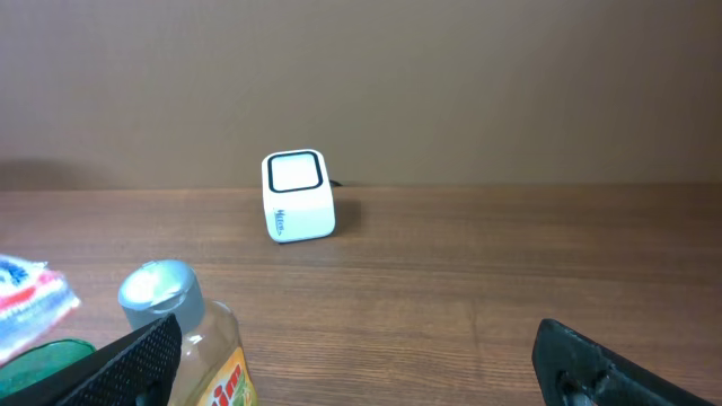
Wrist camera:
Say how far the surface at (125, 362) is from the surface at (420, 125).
Around 54.8 centimetres, point to point.
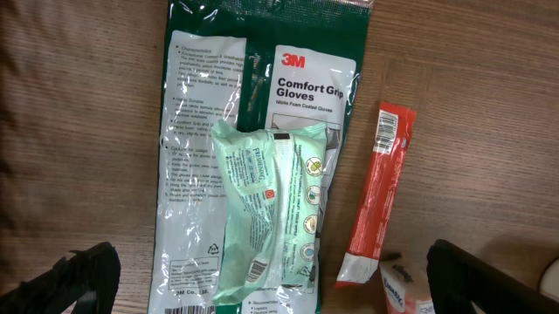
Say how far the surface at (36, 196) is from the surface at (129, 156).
Around 7.2 centimetres, point to point.
